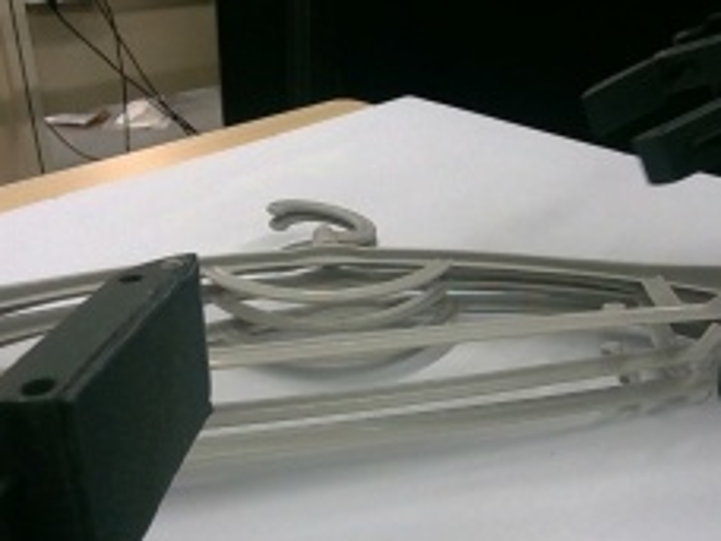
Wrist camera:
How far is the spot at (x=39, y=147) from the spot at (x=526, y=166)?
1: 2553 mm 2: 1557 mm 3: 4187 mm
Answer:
2
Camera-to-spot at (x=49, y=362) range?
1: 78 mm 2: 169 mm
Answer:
1
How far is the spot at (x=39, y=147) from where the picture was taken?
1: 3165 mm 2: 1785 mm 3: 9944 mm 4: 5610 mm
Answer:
2
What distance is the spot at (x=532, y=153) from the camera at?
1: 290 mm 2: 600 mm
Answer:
2
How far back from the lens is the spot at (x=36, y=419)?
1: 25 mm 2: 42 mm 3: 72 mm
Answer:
3
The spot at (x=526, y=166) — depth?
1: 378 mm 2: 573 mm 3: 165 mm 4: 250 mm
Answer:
2
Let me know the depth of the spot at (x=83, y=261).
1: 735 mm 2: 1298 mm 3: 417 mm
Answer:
3
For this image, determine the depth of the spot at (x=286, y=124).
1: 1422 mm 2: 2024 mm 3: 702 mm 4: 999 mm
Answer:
3
